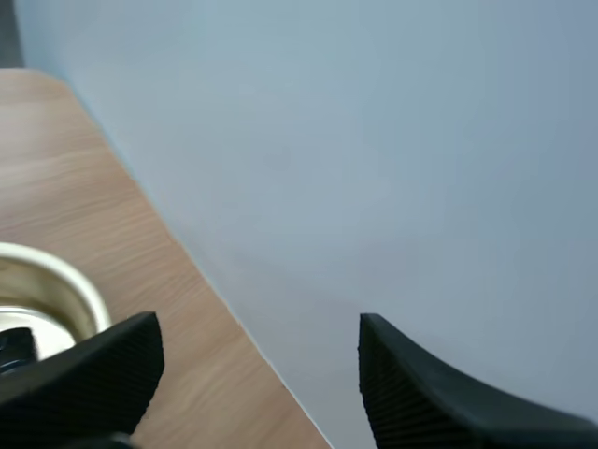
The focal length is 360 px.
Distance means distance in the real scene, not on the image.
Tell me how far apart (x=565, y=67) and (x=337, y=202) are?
4.89 inches

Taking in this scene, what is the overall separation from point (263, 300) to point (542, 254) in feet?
0.749

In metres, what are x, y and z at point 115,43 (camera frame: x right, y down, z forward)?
(-0.170, -0.169, 0.328)

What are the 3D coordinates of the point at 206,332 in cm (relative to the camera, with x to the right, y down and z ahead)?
(-9.2, 10.2, 35.4)

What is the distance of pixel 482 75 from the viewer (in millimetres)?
140

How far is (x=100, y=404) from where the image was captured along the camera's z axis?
8.1cm

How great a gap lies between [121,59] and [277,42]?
208 mm

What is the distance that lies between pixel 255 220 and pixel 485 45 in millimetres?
194

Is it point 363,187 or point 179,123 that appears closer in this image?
point 363,187

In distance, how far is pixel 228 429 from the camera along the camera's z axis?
31.5cm

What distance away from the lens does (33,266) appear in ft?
0.869

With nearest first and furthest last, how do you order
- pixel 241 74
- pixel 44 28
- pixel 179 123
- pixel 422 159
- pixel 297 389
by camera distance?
pixel 422 159, pixel 241 74, pixel 179 123, pixel 297 389, pixel 44 28

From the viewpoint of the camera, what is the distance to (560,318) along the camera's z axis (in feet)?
0.513

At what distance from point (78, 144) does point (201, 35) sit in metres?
0.254

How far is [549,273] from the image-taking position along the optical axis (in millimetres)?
152

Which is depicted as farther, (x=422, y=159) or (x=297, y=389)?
(x=297, y=389)

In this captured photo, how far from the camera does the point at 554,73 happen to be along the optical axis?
125 millimetres

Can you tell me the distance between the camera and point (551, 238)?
147 millimetres

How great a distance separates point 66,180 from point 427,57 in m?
0.378

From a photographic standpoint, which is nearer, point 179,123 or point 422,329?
point 422,329

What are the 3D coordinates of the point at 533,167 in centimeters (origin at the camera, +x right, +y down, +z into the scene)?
(9.1, -2.4, 14.1)

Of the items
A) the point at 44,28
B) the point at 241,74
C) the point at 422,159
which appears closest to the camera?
the point at 422,159

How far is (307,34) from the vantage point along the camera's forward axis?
0.184 metres
